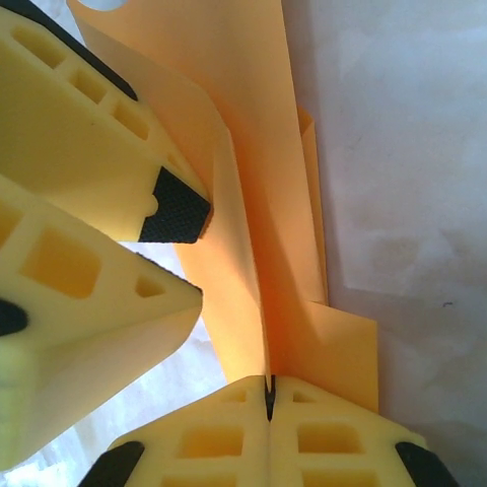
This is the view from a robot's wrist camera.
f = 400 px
Input: How far do the arm's fingertips sit from the thin orange-yellow paper sheet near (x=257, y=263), in metres?
Output: 0.032 metres
